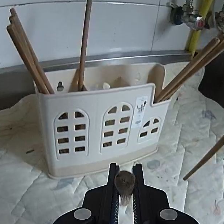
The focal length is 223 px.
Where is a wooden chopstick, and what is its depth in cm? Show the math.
Location: (124, 187)
Endpoints: (123, 197), (125, 170)
Apparent size = √((125 - 123)² + (197 - 170)²) = 27 px
Actual size ≈ 1.4 cm
Distance from the camera = focal length · actual size / apparent size = 223 · 1.4 / 27 = 11.6 cm
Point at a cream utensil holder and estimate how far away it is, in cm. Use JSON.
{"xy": [105, 124], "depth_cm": 28.7}
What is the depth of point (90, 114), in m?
0.266
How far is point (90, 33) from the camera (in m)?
0.396
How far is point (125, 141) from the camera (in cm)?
32.4
